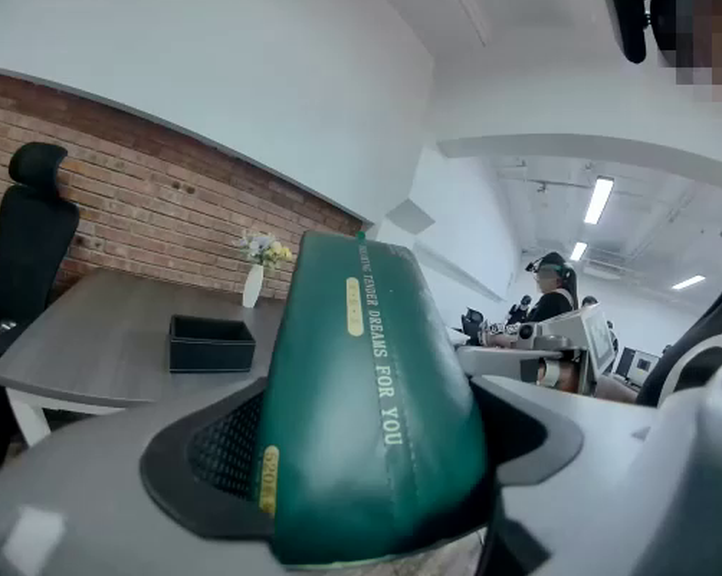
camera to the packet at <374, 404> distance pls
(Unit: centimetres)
About 8.1 centimeters.

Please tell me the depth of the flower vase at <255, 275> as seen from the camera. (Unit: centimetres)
I'd say 92.1 centimeters.

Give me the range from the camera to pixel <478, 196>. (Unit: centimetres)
222.5 centimeters or so.

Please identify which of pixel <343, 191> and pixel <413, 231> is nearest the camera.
Pixel <343, 191> is the nearer one.

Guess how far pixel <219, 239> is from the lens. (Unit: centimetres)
Approximately 92.6 centimeters.

